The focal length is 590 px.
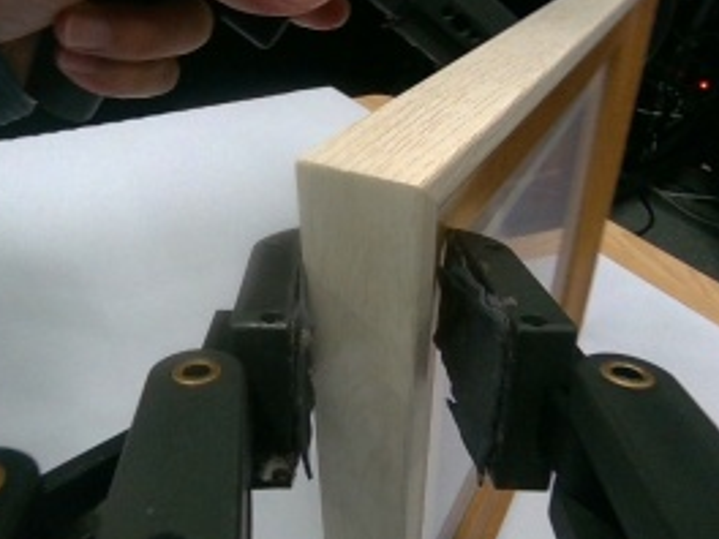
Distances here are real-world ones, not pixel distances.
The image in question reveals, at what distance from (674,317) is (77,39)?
1.236 feet

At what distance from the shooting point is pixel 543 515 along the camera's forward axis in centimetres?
26.5

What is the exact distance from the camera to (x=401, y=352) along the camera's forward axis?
8.7 cm

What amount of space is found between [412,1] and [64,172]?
36.3 cm

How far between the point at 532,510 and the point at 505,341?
223 mm

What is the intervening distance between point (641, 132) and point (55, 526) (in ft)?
6.51

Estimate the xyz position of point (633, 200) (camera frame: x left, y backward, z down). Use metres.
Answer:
(-0.845, -1.894, -0.218)

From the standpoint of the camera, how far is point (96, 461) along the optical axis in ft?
0.21

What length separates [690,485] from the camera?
53 millimetres

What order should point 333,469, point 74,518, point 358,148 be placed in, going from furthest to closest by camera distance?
point 333,469, point 358,148, point 74,518

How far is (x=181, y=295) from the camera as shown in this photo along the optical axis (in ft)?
1.14

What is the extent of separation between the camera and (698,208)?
74.19 inches

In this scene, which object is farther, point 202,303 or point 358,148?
point 202,303

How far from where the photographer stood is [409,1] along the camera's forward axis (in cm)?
15.9

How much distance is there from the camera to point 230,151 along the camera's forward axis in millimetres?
491

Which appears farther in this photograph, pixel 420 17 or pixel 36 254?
pixel 36 254

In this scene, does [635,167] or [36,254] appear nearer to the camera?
[36,254]

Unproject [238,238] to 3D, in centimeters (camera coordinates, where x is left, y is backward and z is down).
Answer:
(8.3, -39.7, -2.1)

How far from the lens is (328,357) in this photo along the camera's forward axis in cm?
9.4

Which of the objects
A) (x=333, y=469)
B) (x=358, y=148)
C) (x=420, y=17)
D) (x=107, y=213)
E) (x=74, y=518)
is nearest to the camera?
(x=74, y=518)

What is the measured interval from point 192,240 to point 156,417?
344mm

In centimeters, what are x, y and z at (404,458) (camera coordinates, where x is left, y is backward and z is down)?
(-0.7, -9.6, 3.0)

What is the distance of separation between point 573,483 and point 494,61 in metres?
0.09
